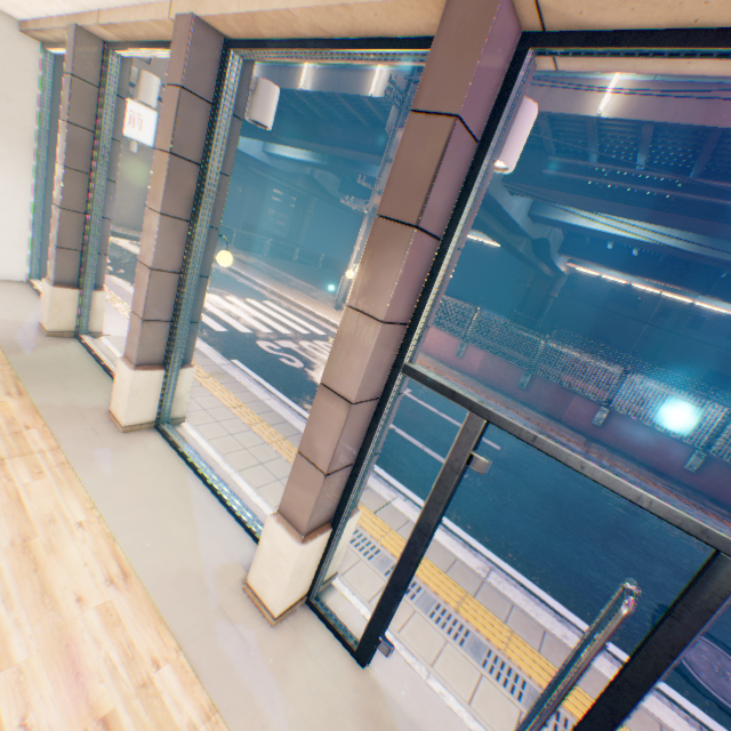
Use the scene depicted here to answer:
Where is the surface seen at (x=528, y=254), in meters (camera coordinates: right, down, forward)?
(13.56, -9.28, 30.45)

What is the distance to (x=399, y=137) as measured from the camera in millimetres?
15562

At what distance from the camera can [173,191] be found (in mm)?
3643

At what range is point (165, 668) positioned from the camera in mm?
2412

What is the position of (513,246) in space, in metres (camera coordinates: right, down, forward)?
(10.89, -8.79, 26.92)

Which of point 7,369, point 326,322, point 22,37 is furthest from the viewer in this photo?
point 326,322

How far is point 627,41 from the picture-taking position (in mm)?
1704

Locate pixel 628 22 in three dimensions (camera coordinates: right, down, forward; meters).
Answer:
(1.20, -1.57, 1.67)

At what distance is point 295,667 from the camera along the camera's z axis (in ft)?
8.76

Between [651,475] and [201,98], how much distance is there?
40.2 feet

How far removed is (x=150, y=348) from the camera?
13.7 ft

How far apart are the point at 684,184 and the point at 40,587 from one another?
19.7 meters

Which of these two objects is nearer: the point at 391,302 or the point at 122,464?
the point at 391,302

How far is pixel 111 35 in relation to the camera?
454 cm

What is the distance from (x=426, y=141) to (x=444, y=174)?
20 centimetres

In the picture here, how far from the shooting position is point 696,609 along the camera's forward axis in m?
1.67

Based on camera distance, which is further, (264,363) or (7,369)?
(264,363)

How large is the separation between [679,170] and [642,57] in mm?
16798

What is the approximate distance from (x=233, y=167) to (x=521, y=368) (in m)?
52.0

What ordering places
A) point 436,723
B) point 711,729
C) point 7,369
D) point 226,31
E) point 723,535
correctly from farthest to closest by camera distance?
point 7,369 > point 711,729 > point 226,31 > point 436,723 > point 723,535

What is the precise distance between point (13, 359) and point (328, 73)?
2023 centimetres

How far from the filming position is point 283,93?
21.7 metres

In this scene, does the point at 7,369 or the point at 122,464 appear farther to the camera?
the point at 7,369
